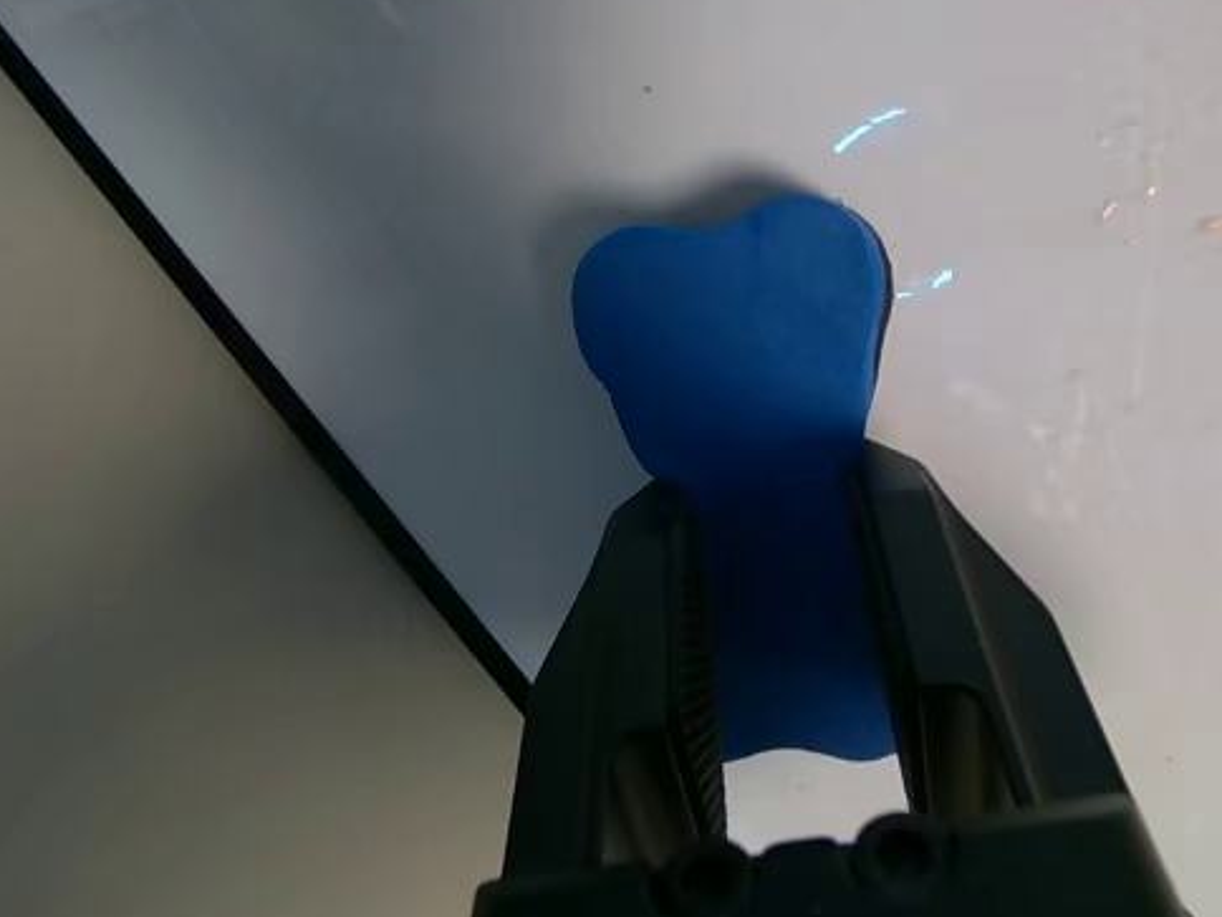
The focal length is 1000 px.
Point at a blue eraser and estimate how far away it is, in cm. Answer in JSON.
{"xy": [741, 347], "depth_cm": 12.6}
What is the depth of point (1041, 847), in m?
0.07
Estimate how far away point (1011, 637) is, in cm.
9.4
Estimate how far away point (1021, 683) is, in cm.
8.9
